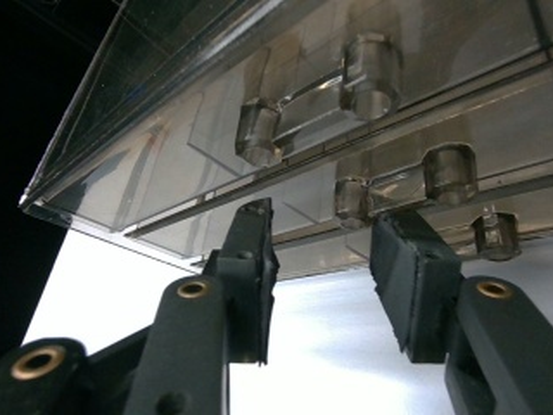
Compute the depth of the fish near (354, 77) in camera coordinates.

I'd need a view that shows the fish, and this one doesn't.

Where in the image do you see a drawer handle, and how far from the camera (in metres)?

(405, 184), 0.085 m

